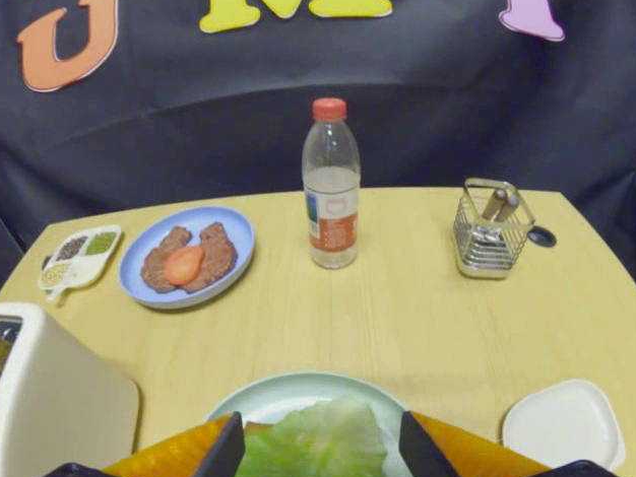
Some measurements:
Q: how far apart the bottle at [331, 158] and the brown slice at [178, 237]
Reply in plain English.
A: Just about 28.8 centimetres.
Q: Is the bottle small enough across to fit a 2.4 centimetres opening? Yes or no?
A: No.
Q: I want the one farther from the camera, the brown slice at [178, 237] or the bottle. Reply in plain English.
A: The more distant is the brown slice.
